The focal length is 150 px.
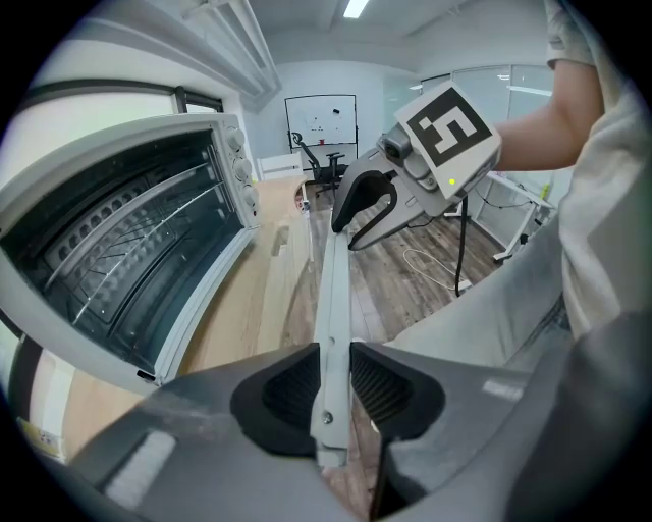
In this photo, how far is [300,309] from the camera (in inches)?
8.73

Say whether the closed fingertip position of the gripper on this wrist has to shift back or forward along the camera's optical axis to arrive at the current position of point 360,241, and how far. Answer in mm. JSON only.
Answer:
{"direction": "forward", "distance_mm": 70}

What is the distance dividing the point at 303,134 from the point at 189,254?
275.1cm

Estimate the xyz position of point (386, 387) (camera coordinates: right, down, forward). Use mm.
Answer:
(32, 66, 67)

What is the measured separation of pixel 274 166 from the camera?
109.9 centimetres

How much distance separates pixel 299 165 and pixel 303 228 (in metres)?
1.063

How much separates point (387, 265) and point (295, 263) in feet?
3.677

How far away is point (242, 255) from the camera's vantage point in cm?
30.6

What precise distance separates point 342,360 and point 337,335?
0.068 feet

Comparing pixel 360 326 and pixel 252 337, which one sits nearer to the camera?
pixel 252 337

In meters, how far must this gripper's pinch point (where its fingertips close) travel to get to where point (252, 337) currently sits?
0.130

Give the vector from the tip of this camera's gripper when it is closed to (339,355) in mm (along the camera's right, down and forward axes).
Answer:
(1, 19, 5)

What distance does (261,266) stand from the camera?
0.277 metres

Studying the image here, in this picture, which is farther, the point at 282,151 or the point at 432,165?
the point at 282,151

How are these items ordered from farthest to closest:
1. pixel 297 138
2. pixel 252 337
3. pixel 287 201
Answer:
pixel 297 138 > pixel 287 201 > pixel 252 337

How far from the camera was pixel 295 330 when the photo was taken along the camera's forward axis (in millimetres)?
194

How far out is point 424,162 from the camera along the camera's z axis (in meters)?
0.109

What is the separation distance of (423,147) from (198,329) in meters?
0.342

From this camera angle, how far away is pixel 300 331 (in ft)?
0.641

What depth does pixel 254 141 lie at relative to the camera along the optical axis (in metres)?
1.836

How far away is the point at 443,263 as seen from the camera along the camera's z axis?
47.10 inches

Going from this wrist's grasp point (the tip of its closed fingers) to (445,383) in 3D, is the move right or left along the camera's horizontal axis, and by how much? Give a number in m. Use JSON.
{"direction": "right", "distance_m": 0.039}

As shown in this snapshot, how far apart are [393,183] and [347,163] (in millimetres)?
2925

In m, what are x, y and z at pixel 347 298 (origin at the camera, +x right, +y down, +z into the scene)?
(0.019, 0.030, 0.142)

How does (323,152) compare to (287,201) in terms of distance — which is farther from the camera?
(323,152)

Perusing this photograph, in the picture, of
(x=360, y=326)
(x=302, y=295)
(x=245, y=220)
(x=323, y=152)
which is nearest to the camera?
(x=302, y=295)

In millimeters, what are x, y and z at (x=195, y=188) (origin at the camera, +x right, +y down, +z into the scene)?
(-284, -168, 245)
